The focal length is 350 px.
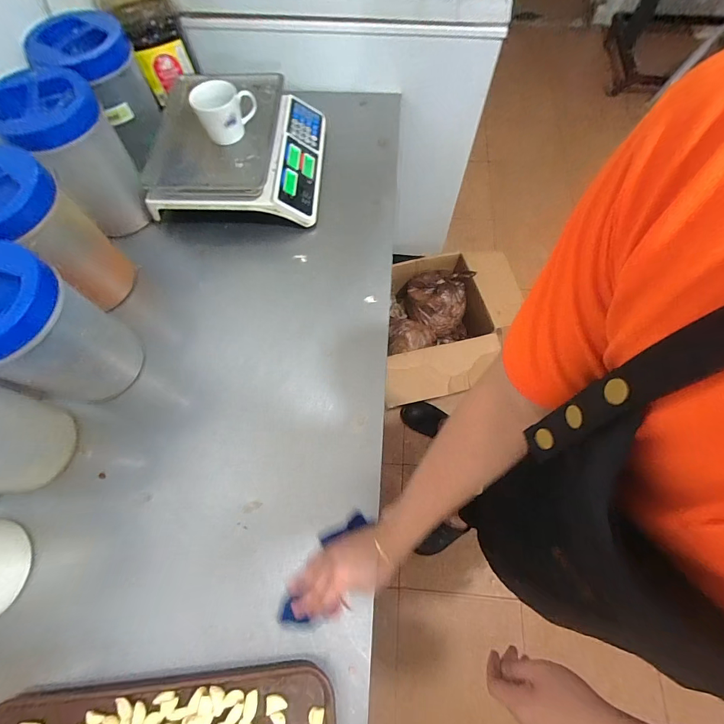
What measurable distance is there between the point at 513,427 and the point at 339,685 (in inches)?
16.11

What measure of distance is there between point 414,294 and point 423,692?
4.284 feet

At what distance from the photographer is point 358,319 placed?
2.198 feet

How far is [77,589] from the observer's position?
0.51m

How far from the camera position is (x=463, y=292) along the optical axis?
1314 millimetres

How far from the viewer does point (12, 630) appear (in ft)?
1.63

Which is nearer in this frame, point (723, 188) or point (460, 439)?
point (723, 188)

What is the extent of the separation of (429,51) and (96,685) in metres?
1.30

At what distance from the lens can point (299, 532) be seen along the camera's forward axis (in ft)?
1.75

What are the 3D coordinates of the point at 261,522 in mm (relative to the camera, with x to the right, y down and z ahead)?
(-154, 245, 540)

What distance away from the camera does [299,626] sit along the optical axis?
0.49 meters

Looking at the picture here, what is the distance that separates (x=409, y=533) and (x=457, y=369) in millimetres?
798

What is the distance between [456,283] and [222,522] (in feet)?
3.60

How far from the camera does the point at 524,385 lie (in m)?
0.31

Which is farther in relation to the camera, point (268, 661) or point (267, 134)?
point (267, 134)

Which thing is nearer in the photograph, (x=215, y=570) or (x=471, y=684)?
(x=215, y=570)

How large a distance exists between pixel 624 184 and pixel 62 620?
79.0 cm

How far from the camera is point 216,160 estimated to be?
691mm

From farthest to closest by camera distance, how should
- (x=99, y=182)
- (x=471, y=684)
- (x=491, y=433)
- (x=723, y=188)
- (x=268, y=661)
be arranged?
(x=471, y=684), (x=99, y=182), (x=268, y=661), (x=491, y=433), (x=723, y=188)

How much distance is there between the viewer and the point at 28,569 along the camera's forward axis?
522 millimetres

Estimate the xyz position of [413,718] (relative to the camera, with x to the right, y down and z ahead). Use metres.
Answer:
(0.155, 1.082, 1.071)

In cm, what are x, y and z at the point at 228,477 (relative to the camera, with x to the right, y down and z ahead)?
(-21.3, 18.4, 56.4)

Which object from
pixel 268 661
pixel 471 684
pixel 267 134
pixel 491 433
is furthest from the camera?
pixel 471 684
